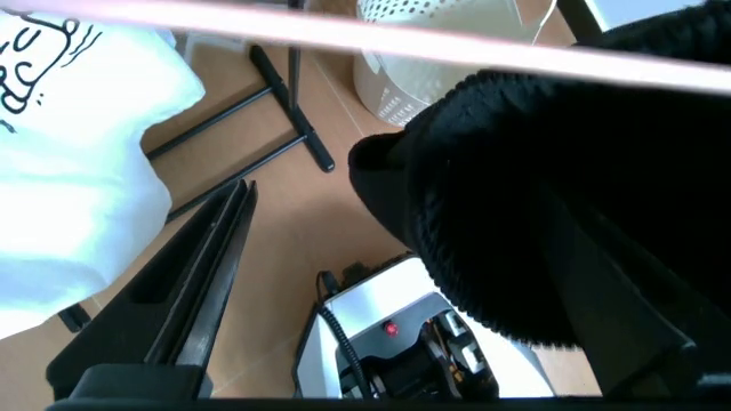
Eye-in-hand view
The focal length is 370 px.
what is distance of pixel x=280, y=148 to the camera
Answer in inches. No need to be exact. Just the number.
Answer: 41
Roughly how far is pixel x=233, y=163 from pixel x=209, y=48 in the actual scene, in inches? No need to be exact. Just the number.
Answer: 13
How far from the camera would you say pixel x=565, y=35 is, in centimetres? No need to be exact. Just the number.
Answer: 128
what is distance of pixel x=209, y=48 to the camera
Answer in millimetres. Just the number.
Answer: 1033
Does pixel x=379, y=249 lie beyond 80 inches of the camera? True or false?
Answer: false
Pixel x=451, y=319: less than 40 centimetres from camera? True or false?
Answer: false
